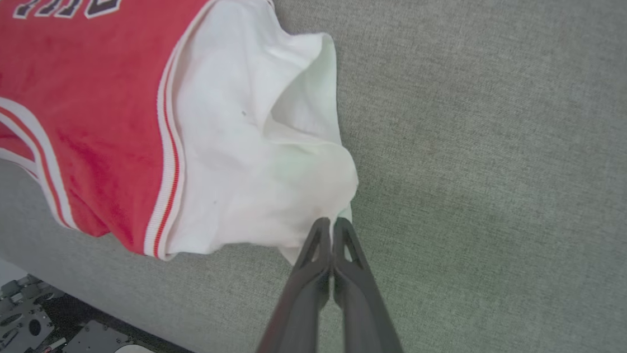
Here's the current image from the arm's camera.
Give me the depth of the spot at (x=237, y=212).
127 mm.

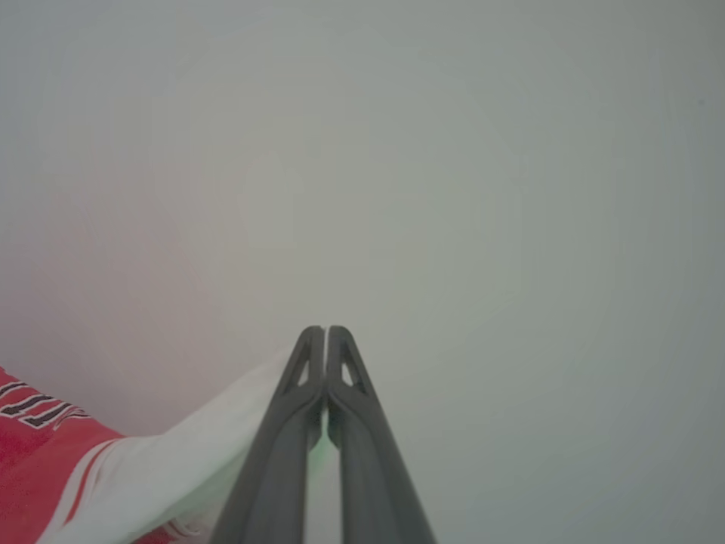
Give me the depth of the spot at (x=680, y=449).
233 mm.

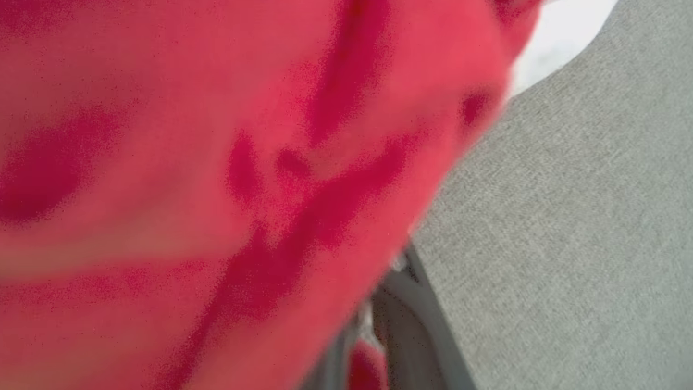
Give me the depth of the spot at (x=506, y=322).
160 mm.

